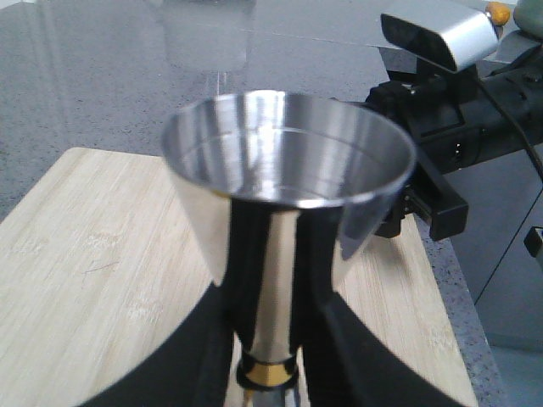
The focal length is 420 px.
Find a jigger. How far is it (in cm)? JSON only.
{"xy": [287, 178], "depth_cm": 10.4}
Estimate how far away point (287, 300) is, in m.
0.081
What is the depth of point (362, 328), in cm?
8.7
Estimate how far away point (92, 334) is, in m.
0.214
